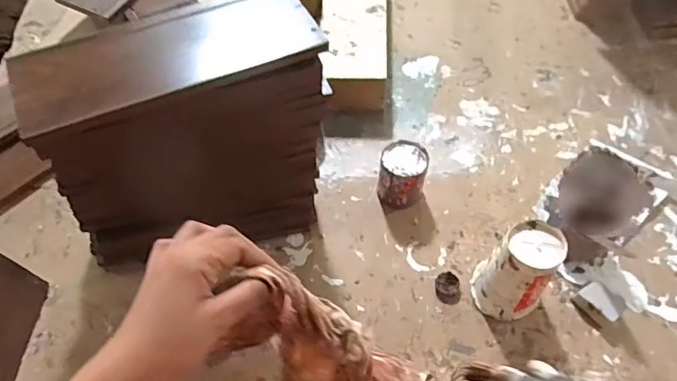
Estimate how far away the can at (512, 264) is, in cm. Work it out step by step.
Opposite edges: (543, 221), (488, 317)
Physical size ~ 13.4 cm
Size in the image = sqrt((543 - 488)**2 + (317 - 221)**2) = 111 px
Focal length ~ 480 px
Distance = focal length * physical size / size in the image = 480 * 13.4 / 111 = 57.9 cm
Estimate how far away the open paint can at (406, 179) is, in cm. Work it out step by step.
Opposite edges: (403, 139), (403, 209)
Physical size ~ 9.9 cm
Size in the image = 209 - 139 = 70 px
Distance = focal length * physical size / size in the image = 480 * 9.9 / 70 = 67.9 cm
